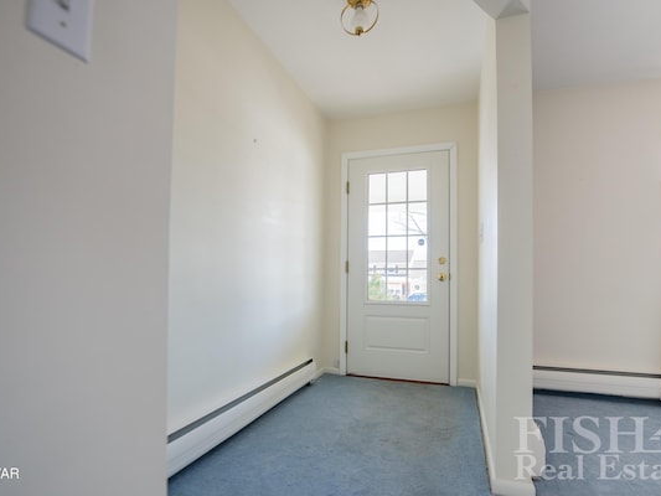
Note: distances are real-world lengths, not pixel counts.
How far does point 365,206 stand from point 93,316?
3278mm

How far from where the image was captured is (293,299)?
3030mm

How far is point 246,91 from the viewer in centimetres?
237

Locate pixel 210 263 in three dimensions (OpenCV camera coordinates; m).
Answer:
(-0.66, 0.08, 2.02)

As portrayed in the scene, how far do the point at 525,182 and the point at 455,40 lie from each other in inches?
52.6

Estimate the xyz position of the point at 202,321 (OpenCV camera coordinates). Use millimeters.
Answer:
(-670, 386, 1942)

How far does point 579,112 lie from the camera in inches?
126

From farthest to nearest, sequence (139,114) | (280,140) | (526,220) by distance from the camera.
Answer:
(280,140), (526,220), (139,114)

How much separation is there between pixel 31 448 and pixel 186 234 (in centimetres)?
155

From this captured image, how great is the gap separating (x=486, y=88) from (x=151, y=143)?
7.50ft

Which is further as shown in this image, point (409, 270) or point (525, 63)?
point (409, 270)

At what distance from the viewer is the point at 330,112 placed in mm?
3601

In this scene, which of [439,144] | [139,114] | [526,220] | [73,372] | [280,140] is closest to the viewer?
[73,372]

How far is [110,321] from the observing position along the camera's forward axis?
1.55 feet

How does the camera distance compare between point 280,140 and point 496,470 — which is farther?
point 280,140

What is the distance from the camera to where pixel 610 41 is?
2575 mm

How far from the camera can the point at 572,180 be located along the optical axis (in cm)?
319

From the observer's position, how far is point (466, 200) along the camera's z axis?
10.9ft

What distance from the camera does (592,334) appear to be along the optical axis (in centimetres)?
310

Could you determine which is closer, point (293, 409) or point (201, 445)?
point (201, 445)

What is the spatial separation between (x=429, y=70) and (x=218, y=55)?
159 centimetres

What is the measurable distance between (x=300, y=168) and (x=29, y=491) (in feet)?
9.76

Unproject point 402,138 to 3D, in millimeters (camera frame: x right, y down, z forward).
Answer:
(674, -1034, 3546)
